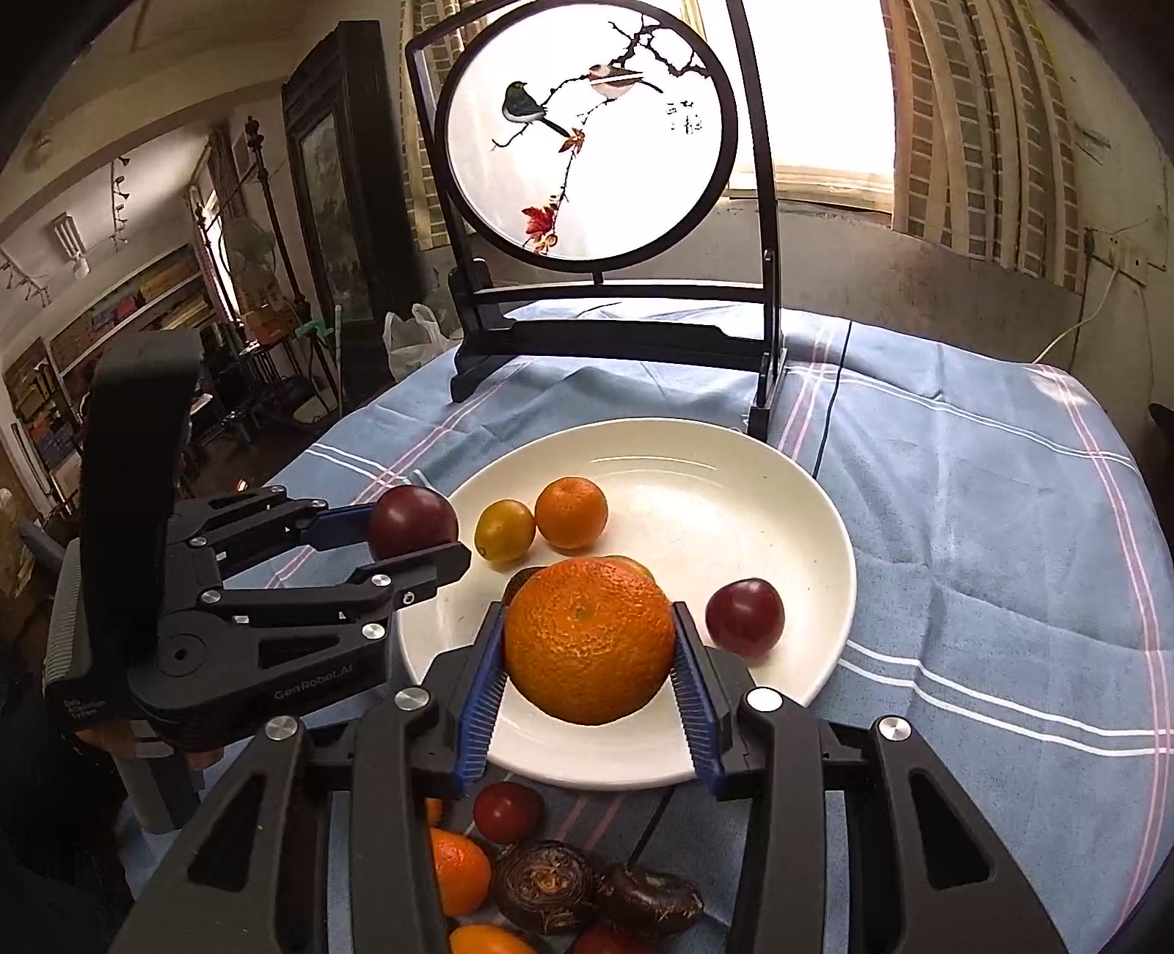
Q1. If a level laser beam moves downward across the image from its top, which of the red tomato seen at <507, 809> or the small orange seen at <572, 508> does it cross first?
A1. the small orange

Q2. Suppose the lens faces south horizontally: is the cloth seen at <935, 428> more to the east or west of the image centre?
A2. west

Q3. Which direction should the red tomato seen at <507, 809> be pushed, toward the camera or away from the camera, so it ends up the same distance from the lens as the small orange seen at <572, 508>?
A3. away from the camera

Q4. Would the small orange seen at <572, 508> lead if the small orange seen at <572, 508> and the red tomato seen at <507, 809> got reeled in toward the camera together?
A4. no

